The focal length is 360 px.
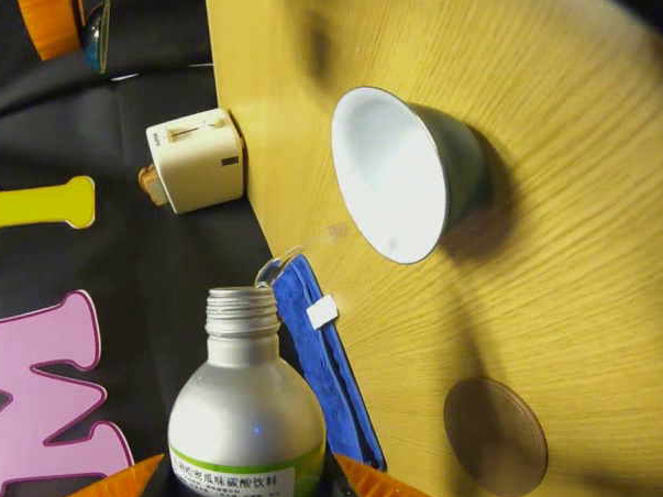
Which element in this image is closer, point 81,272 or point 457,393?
point 457,393

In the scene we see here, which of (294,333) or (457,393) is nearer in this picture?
(457,393)

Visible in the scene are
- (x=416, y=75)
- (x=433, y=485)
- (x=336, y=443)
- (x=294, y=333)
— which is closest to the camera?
(x=416, y=75)

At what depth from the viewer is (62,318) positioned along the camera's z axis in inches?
15.27

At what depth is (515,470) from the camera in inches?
4.82

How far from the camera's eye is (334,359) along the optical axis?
343mm

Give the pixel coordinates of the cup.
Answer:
(406, 173)

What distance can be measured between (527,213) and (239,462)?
0.13m

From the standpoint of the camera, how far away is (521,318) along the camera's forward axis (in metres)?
0.12

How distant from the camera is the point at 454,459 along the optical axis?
0.18 metres

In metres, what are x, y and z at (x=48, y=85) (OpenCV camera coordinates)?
(-0.806, -0.646, 0.731)

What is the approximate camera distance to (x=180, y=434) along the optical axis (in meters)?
0.09

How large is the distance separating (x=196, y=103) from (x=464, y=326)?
1.00 meters

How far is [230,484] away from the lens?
0.08m

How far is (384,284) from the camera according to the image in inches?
9.36

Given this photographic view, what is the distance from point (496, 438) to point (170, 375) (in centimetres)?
40.3

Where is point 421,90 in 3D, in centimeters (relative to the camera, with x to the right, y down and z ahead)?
(4.4, -8.2, 14.3)

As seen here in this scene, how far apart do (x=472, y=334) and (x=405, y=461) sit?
17.1 centimetres
